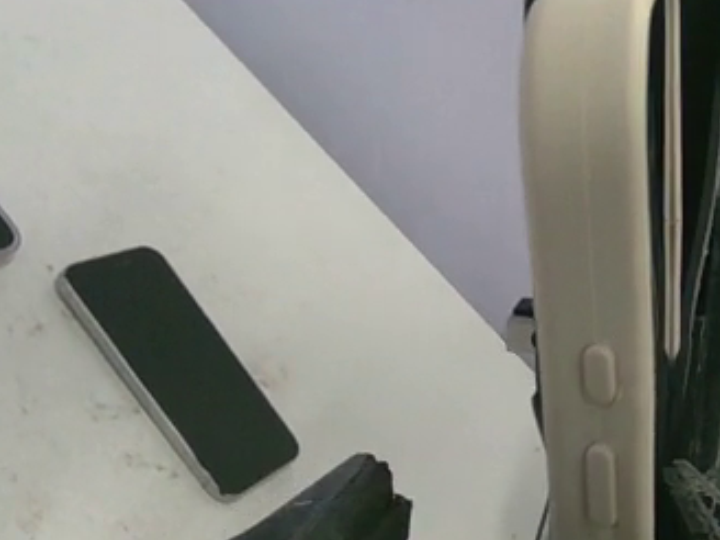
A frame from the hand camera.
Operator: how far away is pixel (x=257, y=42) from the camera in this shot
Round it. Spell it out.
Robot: eighty-three centimetres
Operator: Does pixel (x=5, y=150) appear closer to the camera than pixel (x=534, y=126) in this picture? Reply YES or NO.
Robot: NO
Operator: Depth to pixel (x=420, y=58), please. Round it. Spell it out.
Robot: seventy-nine centimetres
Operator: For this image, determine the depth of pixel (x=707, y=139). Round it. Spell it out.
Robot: nineteen centimetres
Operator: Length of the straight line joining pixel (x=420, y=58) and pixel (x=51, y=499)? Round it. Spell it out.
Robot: forty-eight centimetres
